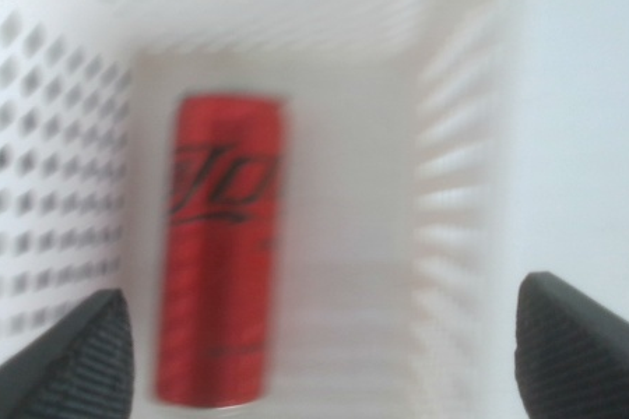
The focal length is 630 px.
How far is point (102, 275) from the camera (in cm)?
32.2
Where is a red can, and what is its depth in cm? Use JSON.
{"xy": [227, 173], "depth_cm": 27.7}
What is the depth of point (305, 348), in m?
0.325
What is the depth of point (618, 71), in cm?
34.6
